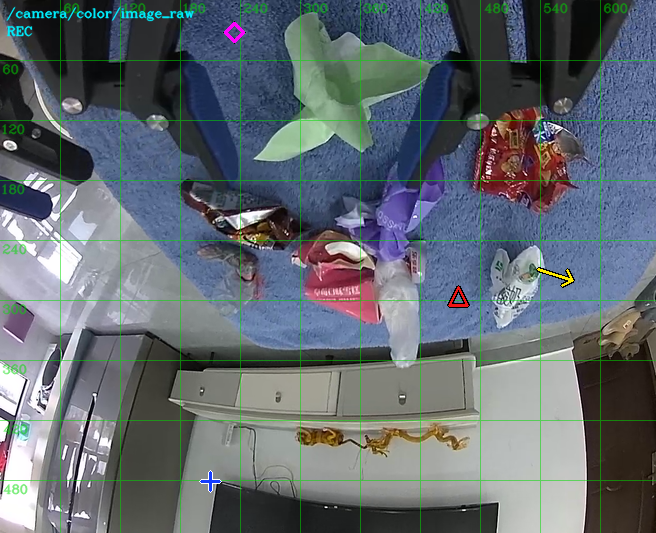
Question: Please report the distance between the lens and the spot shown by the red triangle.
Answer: That's 32.0 cm.

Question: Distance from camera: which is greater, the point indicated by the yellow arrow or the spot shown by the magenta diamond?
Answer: The point indicated by the yellow arrow is further away.

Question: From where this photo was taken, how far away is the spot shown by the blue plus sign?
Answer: Its depth is about 157.9 cm.

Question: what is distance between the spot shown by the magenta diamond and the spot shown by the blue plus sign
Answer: Close to 222.4 cm.

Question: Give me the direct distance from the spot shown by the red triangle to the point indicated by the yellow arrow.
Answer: Close to 14.5 cm.

